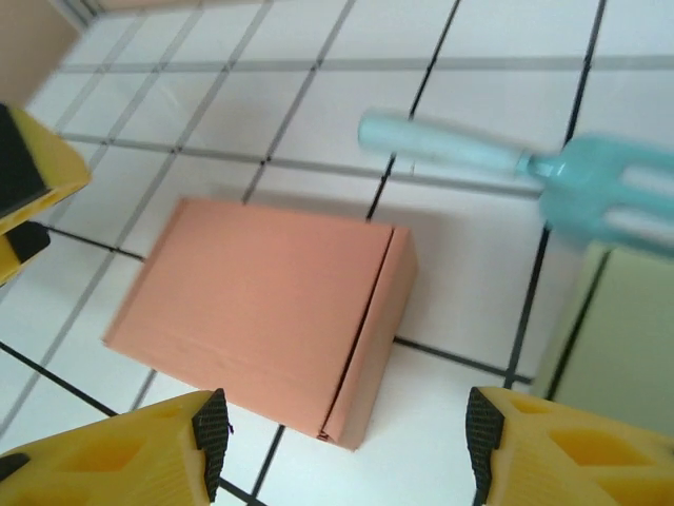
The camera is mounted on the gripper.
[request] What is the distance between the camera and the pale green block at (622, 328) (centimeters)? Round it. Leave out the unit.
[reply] 15
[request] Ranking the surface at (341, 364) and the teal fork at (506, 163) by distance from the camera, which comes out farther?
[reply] teal fork at (506, 163)
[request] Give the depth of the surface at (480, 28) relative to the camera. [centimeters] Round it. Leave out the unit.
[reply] 30
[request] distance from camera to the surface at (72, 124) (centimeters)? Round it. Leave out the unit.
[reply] 45
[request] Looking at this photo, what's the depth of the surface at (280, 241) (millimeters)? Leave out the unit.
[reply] 221
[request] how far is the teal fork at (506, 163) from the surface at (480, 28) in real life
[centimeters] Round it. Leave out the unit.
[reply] 14
